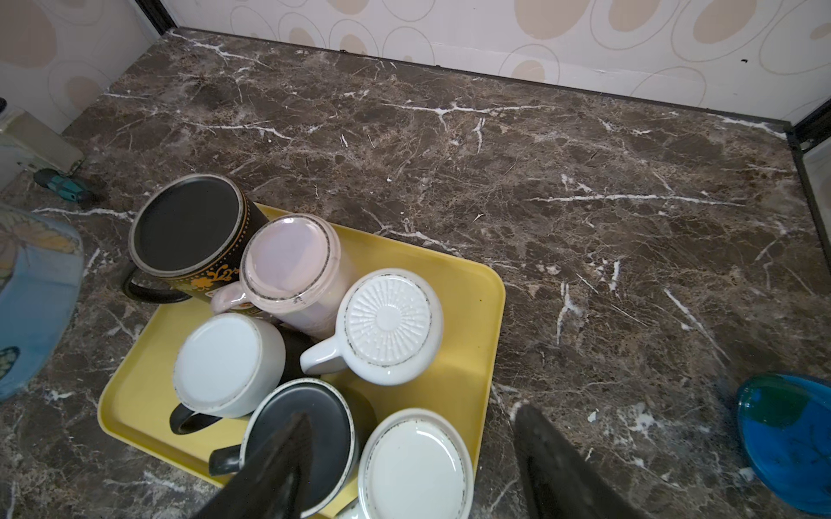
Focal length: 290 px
In inches, how far is the white mug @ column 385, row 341 from the fingertips along x, y and z, given camera axes x right, y down, z forward? Positive values mean it lies in that axis's positive direction from the fingertips.
-0.9, 0.5, 5.5
